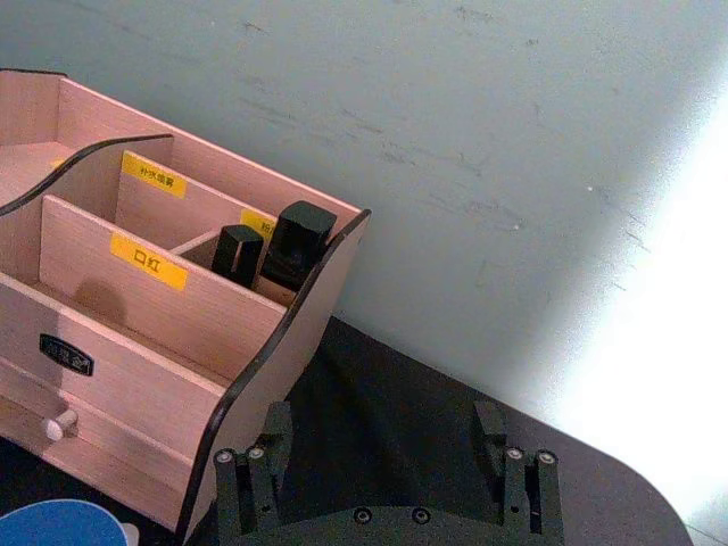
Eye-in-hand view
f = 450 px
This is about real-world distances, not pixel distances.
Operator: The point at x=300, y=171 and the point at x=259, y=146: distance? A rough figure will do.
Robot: roughly 46 millimeters
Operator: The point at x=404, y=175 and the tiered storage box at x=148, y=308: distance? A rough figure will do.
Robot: roughly 231 millimeters
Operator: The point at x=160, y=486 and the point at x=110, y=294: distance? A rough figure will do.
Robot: roughly 115 millimeters
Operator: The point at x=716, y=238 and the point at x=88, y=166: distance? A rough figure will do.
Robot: roughly 444 millimeters
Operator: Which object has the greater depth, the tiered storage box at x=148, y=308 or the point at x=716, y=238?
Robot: the point at x=716, y=238
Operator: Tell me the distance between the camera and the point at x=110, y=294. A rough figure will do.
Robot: roughly 269 millimeters
